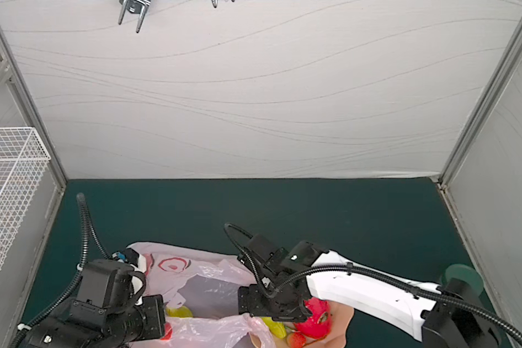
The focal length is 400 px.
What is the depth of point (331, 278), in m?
0.585
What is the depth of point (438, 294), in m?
0.507
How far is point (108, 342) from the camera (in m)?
0.513
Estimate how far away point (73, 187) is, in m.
1.249
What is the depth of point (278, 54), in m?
0.965
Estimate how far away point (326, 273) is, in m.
0.583
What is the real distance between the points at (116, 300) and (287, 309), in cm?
32.3
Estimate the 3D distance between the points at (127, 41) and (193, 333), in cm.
68.5
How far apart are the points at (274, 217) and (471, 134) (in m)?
0.597
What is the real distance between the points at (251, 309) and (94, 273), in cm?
34.0
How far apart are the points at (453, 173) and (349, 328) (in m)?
0.668
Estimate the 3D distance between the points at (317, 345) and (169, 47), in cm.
75.7
